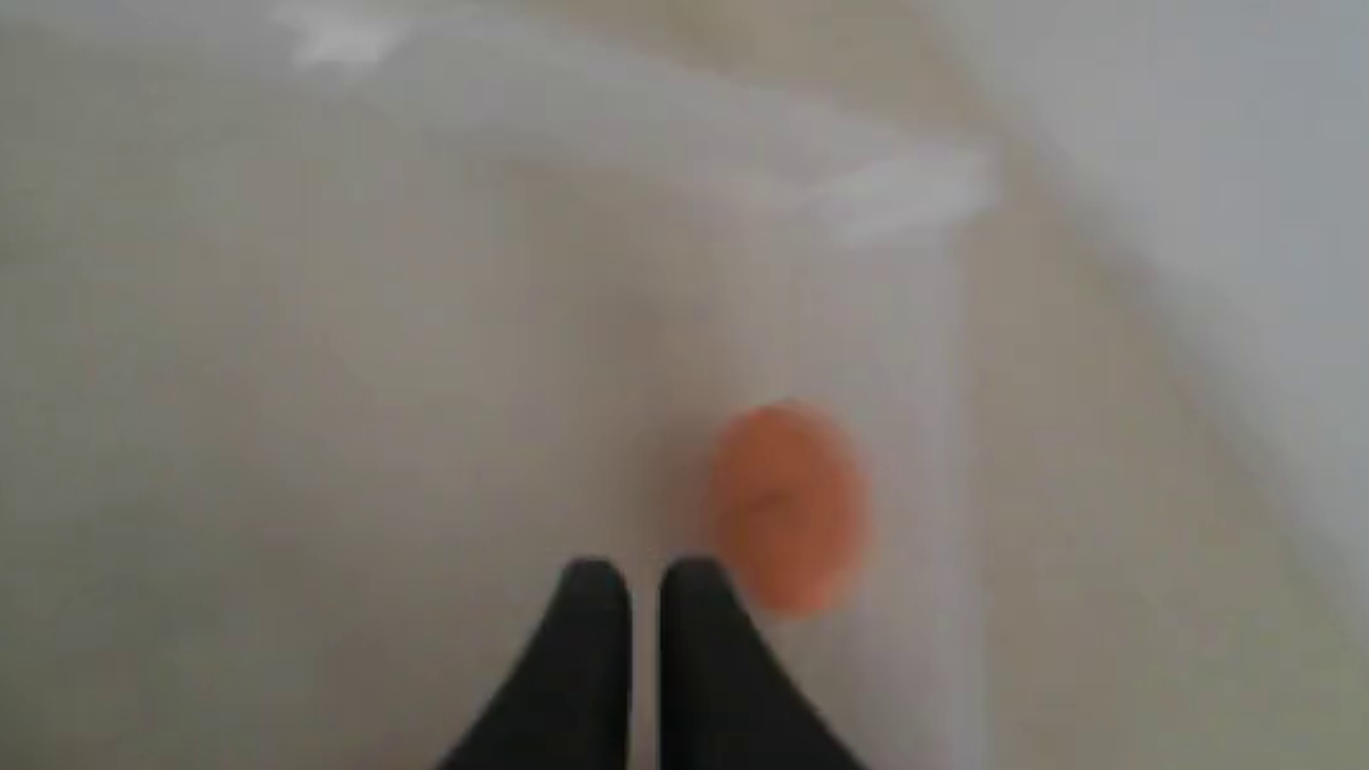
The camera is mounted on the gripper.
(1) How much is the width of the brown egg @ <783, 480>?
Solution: Best guess: 4.4 cm.
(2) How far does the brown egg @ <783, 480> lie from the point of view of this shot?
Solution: Roughly 31.8 cm.
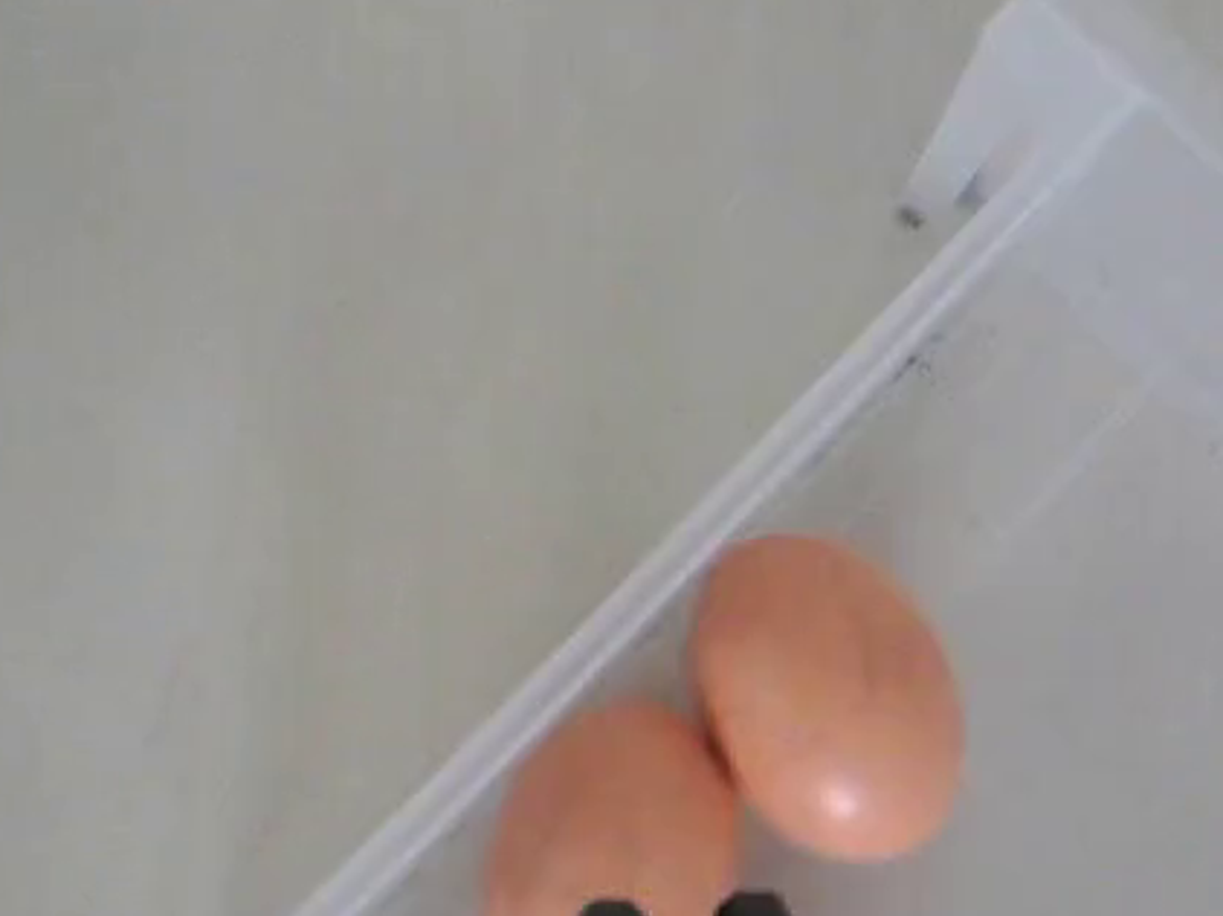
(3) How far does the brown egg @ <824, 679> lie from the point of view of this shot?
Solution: Roughly 23.3 cm.
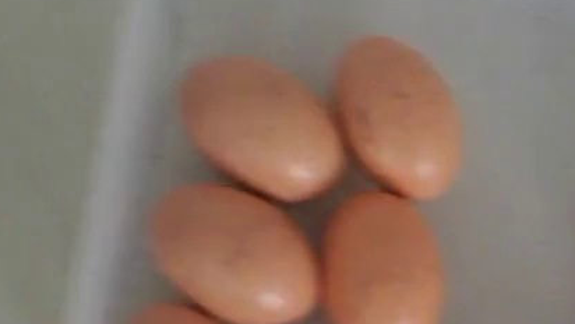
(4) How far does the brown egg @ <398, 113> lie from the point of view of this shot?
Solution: Roughly 22.1 cm.
